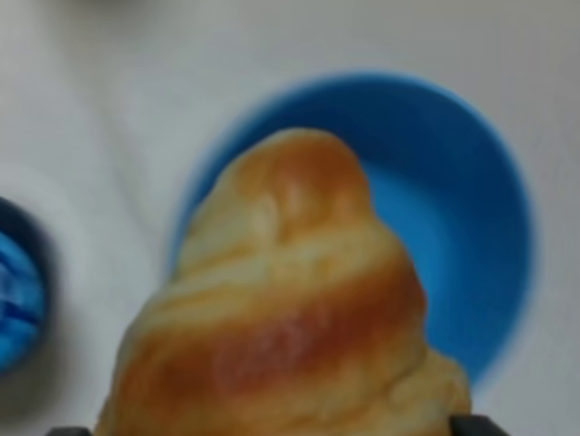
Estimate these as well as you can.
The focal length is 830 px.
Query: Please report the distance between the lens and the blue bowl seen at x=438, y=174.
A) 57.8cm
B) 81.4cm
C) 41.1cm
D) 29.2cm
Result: D
